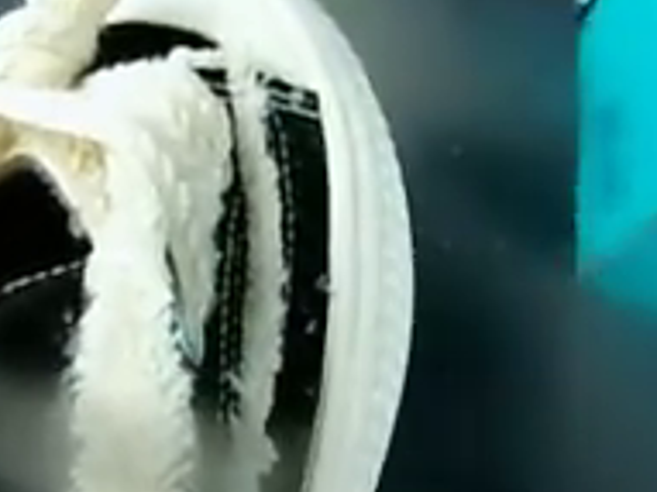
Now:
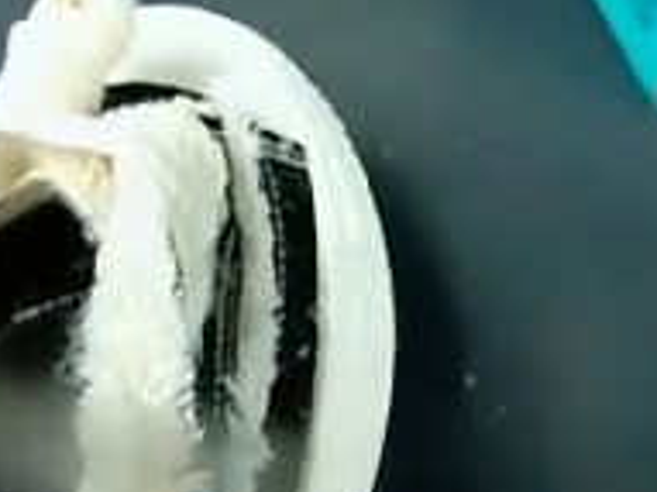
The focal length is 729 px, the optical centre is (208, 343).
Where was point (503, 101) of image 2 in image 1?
[443, 226]
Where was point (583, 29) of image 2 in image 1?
[558, 179]
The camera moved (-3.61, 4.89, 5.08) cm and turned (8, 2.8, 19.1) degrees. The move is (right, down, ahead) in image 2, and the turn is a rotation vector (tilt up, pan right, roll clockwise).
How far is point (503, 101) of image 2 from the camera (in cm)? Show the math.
Match in image 1: (443, 226)
Lens distortion: too large to triangulate
Estimated depth ≈ 22.0 cm
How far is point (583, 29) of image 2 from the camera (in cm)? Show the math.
Match in image 1: (558, 179)
Lens distortion: too large to triangulate
Estimated depth ≈ 23.1 cm
